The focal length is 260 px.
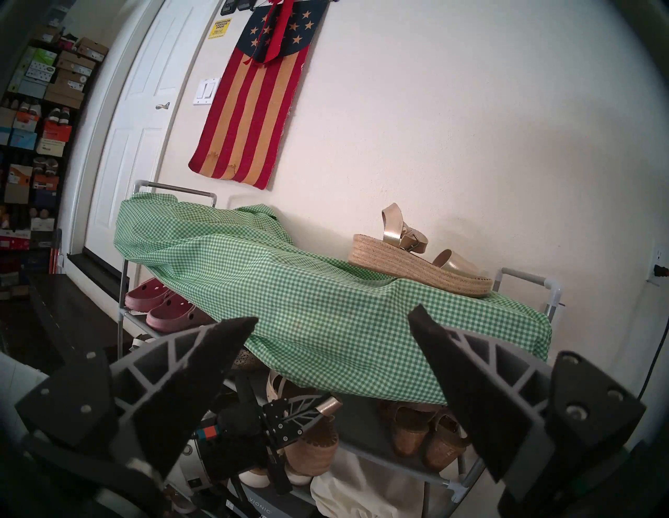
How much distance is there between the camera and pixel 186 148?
0.934 m

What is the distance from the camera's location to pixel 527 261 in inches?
21.67

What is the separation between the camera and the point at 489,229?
22.93 inches

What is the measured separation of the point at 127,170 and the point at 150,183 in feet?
3.055

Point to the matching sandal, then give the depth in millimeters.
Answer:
(311,453), 289 millimeters

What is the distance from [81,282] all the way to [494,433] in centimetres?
194.5

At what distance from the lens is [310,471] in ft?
0.965

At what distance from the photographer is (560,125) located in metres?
0.515

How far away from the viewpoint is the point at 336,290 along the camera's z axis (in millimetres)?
334

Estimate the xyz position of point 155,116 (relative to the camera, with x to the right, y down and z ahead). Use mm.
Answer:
(-886, -693, 1137)

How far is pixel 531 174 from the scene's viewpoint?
1.792 feet

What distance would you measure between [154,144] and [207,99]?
45.5 centimetres

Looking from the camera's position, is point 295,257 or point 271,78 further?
point 271,78

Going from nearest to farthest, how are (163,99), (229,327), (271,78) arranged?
1. (229,327)
2. (271,78)
3. (163,99)

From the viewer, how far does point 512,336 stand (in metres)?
0.284

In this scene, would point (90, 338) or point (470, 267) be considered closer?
point (470, 267)

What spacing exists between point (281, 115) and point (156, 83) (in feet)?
3.227

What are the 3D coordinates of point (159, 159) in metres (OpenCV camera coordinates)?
(-0.713, -0.394, 0.973)
